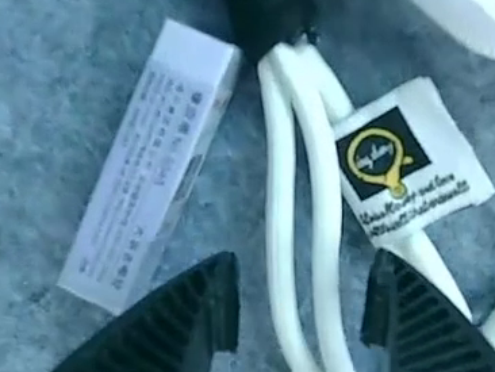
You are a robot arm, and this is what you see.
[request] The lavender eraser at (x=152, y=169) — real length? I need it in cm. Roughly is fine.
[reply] 6cm.
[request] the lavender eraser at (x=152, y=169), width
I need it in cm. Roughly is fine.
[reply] 2cm.
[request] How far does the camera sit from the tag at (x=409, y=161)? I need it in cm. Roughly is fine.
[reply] 13cm.
